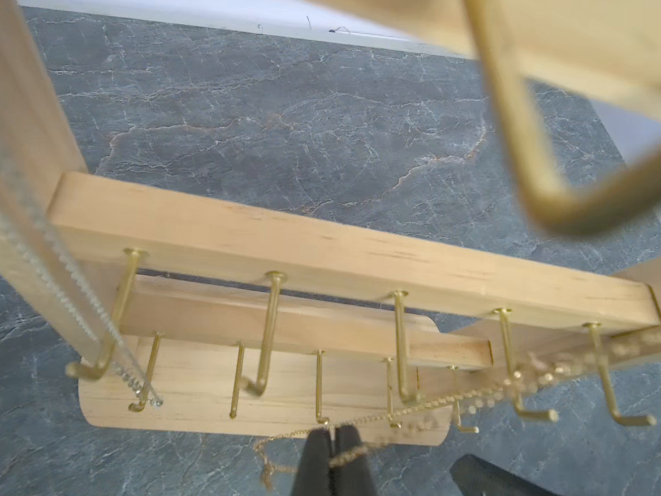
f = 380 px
### I want to know how far the spot at pixel [369, 203] is from the camera. No need to be exact. Say it as you would aloud.
thirty-six centimetres

### I need to know which of the spot at pixel [383, 278] and the spot at pixel [11, 231] is farther from the camera.
the spot at pixel [383, 278]

### In this picture, how far from the camera is the spot at pixel [387, 103]? No need to be exact. Say it as you would aloud.
forty-two centimetres

### what is distance of the spot at pixel [206, 200] to the camera
No need to be exact. Say it as you would aloud.
eleven centimetres

### Along the viewing direction, how far away is the spot at pixel [258, 450]? No need to be exact. Say it as you would aloud.
twenty-four centimetres

### How far is it from the spot at pixel [369, 203] over to the spot at pixel [387, 103]? No need to be exact. Say it as you would aloud.
thirteen centimetres

### From this vantage point, how far off is the spot at pixel [227, 397]? No need to be exact. Say it as you would aloud.
twenty-four centimetres

